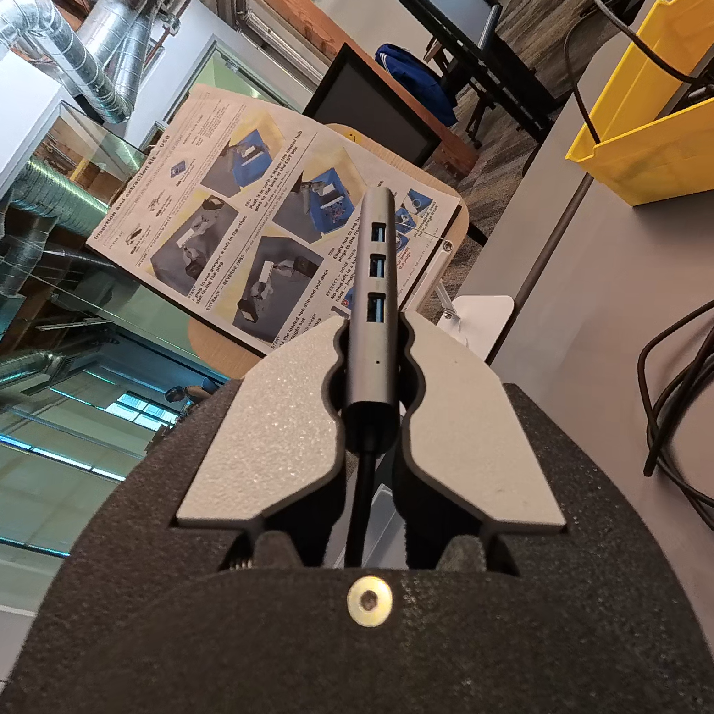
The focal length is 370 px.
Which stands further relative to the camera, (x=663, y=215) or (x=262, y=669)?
(x=663, y=215)

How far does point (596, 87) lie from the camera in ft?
1.933

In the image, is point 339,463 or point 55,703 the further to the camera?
point 339,463

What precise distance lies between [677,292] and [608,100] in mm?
232

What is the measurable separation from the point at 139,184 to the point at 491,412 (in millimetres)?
609

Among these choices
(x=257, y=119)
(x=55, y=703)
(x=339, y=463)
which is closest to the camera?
(x=55, y=703)

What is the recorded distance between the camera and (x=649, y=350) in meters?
0.295

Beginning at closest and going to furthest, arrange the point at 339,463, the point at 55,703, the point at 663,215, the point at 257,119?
1. the point at 55,703
2. the point at 339,463
3. the point at 663,215
4. the point at 257,119

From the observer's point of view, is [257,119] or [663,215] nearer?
[663,215]

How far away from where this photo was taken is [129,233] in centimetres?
50.4

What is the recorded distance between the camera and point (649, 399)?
0.909 ft

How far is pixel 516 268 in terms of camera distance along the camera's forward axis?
53.5 cm

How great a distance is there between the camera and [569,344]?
0.384 m

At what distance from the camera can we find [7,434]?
4.635 metres

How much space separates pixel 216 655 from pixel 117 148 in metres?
3.534

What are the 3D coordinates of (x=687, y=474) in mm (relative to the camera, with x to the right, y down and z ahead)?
(229, 81, 247)

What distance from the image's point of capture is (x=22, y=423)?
495.7 cm

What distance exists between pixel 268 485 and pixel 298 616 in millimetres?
24

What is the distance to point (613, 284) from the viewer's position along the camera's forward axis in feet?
1.219

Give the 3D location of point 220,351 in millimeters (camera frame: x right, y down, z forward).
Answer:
(-161, -9, 452)

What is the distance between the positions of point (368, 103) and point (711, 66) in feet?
2.317

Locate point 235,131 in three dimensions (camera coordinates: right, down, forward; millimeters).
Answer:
(-158, -298, 482)

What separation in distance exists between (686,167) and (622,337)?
0.535 feet
